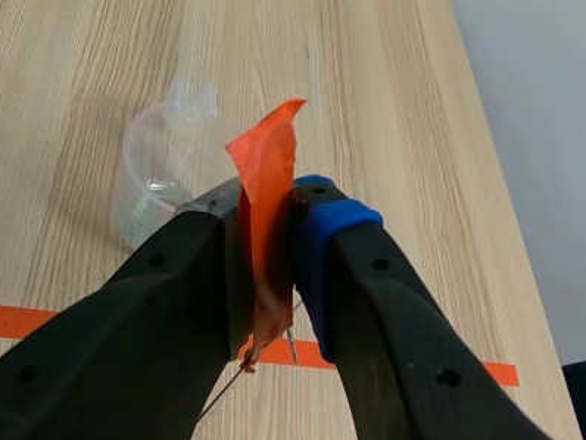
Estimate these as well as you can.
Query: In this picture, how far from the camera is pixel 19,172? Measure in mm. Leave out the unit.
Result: 421
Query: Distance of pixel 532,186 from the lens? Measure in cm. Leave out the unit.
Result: 103.2
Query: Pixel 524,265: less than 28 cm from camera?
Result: Nope
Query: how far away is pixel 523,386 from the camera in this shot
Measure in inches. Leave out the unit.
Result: 20.7
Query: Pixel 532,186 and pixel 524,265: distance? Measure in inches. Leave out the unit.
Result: 18.6
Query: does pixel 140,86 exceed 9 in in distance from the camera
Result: Yep
